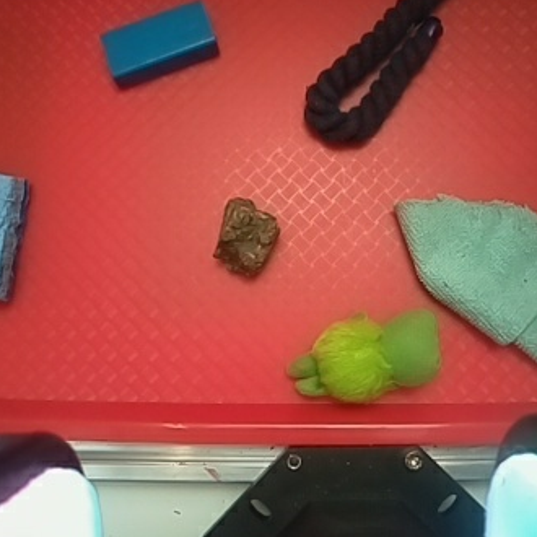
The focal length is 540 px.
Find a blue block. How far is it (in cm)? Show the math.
Position in the image: (158, 43)
Edges: (106, 63), (212, 26)
Span in the image = sqrt((212 - 106)^2 + (63 - 26)^2) = 112 px
Physical span ≈ 6.3 cm
Depth = focal length * physical span / span in the image = 540 * 6.3 / 112 = 30.4 cm
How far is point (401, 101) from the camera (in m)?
0.299
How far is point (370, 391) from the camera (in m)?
0.260
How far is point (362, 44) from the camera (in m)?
0.291
